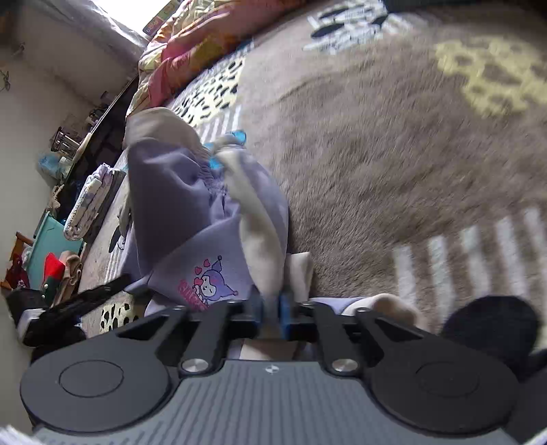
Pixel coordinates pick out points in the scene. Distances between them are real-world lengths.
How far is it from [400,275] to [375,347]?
0.08 meters

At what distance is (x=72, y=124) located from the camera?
1507 mm

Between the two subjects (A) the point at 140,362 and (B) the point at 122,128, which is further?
(B) the point at 122,128

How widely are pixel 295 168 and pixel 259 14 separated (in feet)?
2.04

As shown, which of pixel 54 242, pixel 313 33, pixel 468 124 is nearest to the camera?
pixel 468 124

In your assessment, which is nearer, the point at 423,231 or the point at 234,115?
the point at 423,231

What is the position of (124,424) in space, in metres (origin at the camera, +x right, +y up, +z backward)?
(-0.028, -0.037, -0.032)

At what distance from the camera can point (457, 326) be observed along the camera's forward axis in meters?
0.10

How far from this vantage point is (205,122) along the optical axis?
416mm

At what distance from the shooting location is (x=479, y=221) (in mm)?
108

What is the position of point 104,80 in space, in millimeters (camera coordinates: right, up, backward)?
(-1366, 1248, -1498)

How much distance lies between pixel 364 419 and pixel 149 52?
4.513ft

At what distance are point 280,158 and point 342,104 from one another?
3.28 inches

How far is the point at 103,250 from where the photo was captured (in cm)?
49.7

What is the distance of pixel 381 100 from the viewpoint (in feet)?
0.62

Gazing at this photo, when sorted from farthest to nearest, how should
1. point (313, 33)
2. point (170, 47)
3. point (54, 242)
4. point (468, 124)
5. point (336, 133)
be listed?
point (54, 242)
point (170, 47)
point (313, 33)
point (336, 133)
point (468, 124)

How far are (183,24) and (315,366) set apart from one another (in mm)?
1080

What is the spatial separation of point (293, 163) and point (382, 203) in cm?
9.8

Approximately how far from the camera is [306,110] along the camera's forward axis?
9.87 inches

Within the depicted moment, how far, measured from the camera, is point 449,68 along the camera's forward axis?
0.502ft

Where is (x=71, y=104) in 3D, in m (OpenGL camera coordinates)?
(-1.722, 1.095, -1.497)

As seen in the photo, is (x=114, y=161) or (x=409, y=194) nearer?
(x=409, y=194)

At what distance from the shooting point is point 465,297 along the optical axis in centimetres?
10.1
